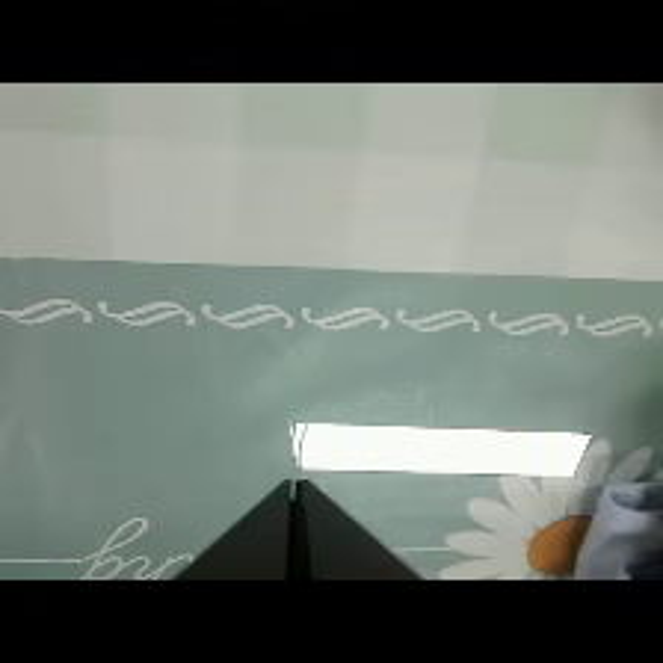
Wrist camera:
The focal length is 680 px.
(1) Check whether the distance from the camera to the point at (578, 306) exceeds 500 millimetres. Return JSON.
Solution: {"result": false}
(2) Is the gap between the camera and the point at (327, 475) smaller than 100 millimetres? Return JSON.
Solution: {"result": false}
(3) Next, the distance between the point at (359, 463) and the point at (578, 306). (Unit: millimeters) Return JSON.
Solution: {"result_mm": 115}
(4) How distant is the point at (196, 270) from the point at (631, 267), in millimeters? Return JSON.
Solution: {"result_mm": 174}
